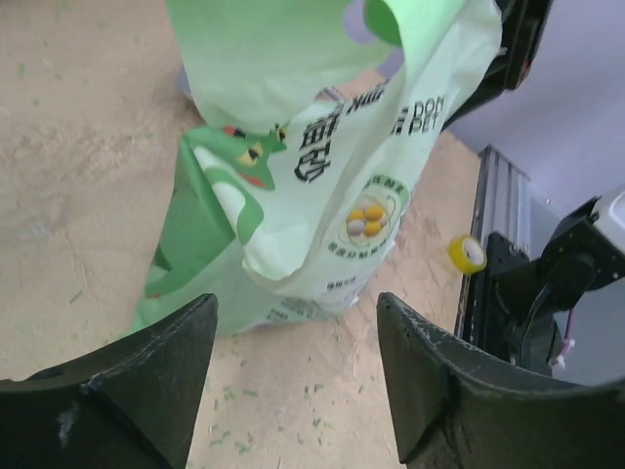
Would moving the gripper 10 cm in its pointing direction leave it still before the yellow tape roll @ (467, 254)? Yes.
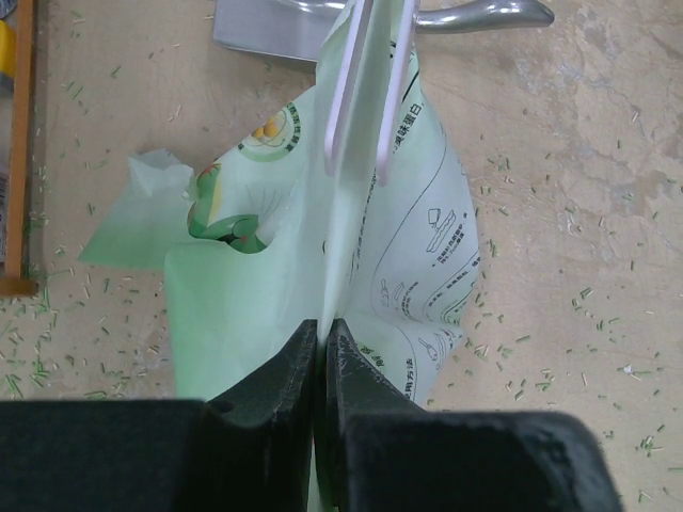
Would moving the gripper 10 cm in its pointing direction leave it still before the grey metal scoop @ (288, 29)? Yes.
